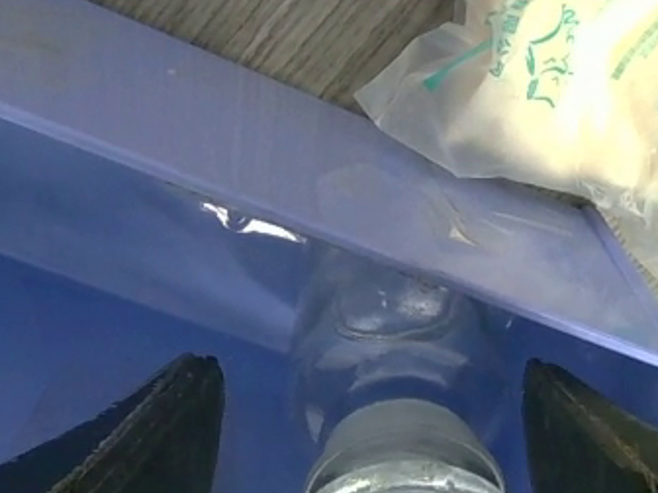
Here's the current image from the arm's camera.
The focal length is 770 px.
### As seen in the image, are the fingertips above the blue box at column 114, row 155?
No.

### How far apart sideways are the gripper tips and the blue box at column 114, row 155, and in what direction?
Best guess: 1.4in to the left.

